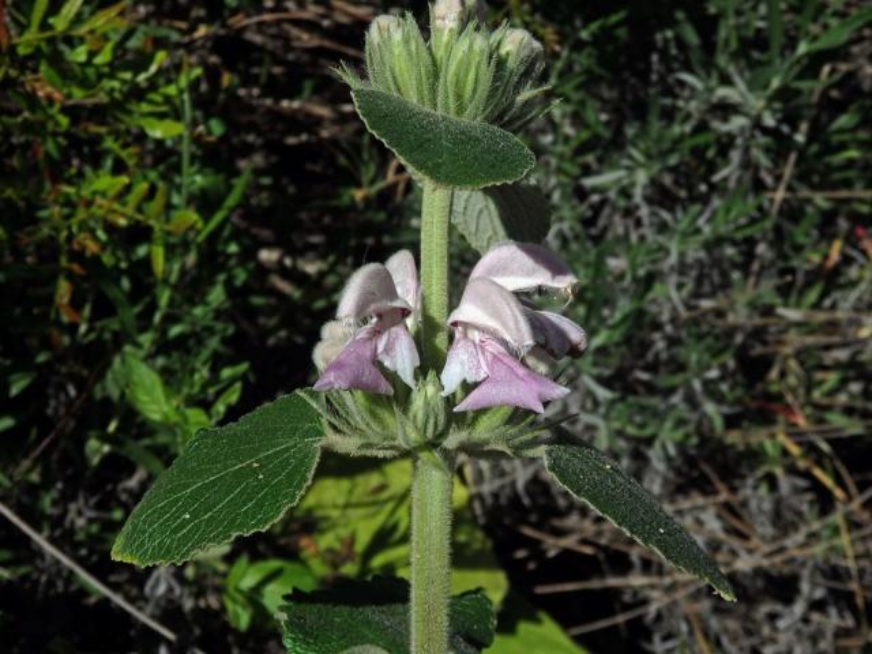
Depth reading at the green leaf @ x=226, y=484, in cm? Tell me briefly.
Depth: 25.1 centimeters.

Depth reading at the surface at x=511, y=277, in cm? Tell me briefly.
Depth: 26.6 centimeters.

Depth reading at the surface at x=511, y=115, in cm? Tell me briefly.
Depth: 25.9 centimeters.

